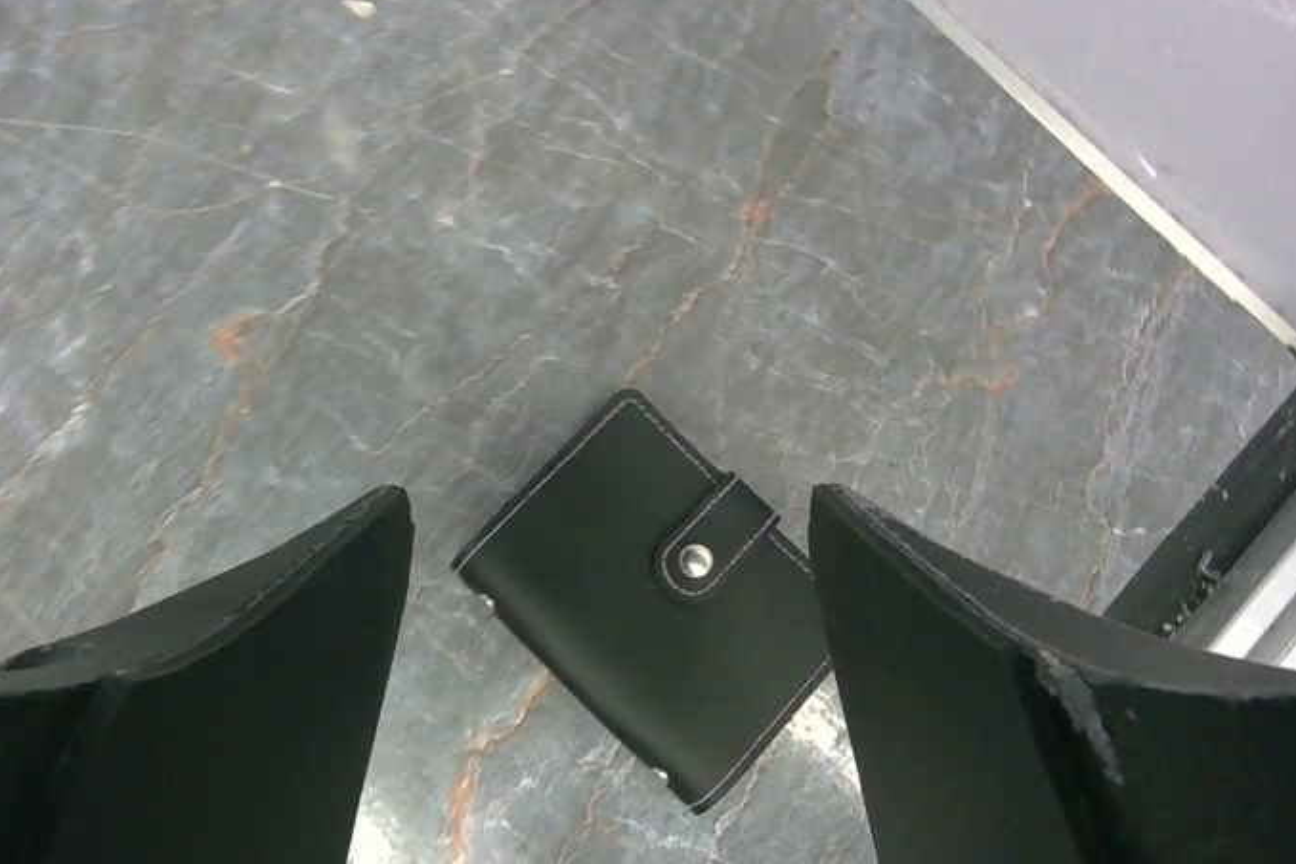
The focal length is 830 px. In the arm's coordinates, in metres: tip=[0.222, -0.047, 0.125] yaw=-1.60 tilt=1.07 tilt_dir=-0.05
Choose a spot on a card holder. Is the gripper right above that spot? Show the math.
Card holder: at (635, 566)
Going straight down, the gripper lands at: (602, 525)
Offset right in the image ≈ 0.010 m
Offset up in the image ≈ -0.013 m
Image right, in the arm's axes = (cos(yaw), sin(yaw)) = (cos(-1.60), sin(-1.60)) = (-0.029, -1.000)
Image up, in the arm's axes = (-sin(yaw), cos(yaw)) = (1.000, -0.029)
Move = offset right × image right + offset up × image up = 0.010 × (-0.029, -1.000) + (-0.013) × (1.000, -0.029) = (-0.013, -0.010) m
Goal = tip + move = (0.222, -0.047) + (-0.013, -0.010) = (0.209, -0.057) m
Length of the move = √((-0.013)² + (-0.010)²) = 0.016 m
Lined up (within 0.02 m)? 0.016 < 0.02, so yes
